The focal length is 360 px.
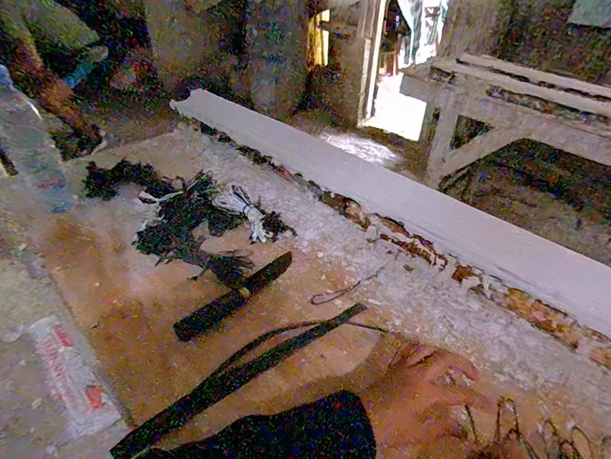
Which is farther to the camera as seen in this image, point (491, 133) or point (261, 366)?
point (491, 133)

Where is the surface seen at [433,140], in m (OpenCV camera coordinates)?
(0.522, -0.360, 1.449)

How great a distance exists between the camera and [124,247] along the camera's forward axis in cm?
55.8

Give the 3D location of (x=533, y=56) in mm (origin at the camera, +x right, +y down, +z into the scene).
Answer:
(1149, -865, 1798)

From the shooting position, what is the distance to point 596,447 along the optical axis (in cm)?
36.2

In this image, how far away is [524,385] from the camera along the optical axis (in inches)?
16.46

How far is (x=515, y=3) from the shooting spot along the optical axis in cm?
177.5

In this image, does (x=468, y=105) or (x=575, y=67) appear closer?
(x=468, y=105)

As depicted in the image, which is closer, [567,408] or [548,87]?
[567,408]

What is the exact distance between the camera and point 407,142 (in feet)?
8.090

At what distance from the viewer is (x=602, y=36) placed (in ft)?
5.362

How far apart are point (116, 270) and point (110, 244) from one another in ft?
0.156

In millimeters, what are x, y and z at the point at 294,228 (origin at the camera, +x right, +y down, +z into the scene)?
(-20, -1, 652)

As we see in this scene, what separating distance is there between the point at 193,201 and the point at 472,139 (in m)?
1.149

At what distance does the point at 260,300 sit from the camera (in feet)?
1.659

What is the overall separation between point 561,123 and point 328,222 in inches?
37.86

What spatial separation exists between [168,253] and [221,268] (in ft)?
0.332

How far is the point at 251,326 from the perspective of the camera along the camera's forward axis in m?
0.469

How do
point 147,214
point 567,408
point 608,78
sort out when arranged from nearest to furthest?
point 567,408 < point 147,214 < point 608,78

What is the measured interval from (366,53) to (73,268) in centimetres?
241.7

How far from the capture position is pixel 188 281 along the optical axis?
0.522 meters

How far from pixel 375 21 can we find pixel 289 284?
237.6cm

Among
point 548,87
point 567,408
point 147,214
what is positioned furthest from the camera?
point 548,87
